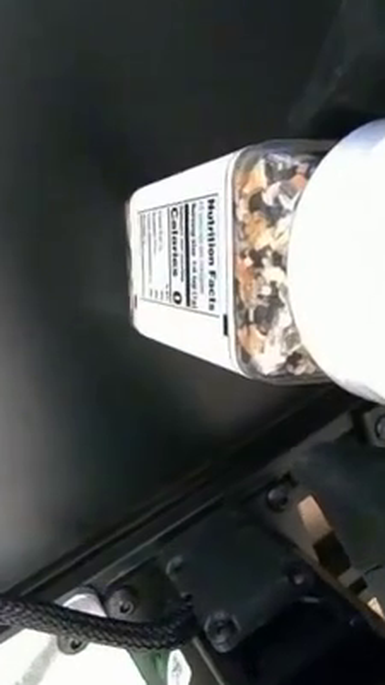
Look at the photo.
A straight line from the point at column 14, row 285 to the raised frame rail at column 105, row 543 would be 83 mm long.
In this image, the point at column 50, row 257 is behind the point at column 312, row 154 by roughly 74 mm.
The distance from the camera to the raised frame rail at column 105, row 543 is 174 mm.
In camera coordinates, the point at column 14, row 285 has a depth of 158 mm.
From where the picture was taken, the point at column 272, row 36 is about 182 mm away.
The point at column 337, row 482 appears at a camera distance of 81 mm.
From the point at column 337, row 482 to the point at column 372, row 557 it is 14 mm.
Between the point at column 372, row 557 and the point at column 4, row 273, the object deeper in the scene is the point at column 4, row 273.
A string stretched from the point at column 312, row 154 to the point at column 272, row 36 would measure 118 mm.
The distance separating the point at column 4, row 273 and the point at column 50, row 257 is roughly 13 mm.
